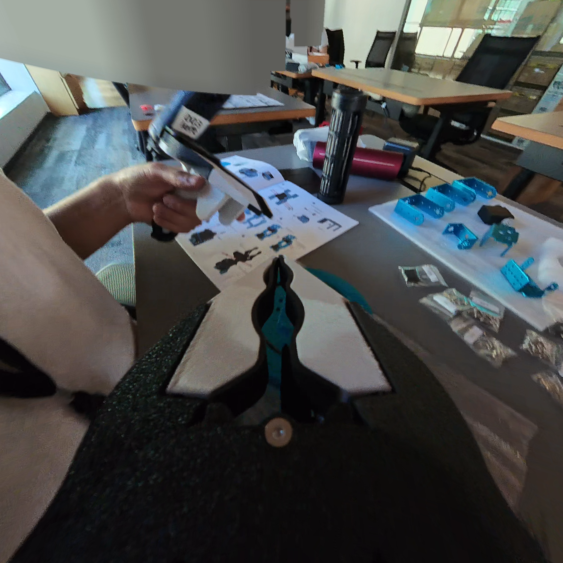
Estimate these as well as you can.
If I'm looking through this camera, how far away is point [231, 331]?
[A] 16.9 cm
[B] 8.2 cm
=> B
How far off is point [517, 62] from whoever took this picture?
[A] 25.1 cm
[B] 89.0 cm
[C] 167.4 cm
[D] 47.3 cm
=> C
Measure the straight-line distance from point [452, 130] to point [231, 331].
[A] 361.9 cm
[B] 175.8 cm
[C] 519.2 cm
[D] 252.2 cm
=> D
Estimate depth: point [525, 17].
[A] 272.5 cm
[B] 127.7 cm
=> A
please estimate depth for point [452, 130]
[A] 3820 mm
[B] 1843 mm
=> B
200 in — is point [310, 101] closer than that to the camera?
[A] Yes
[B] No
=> A
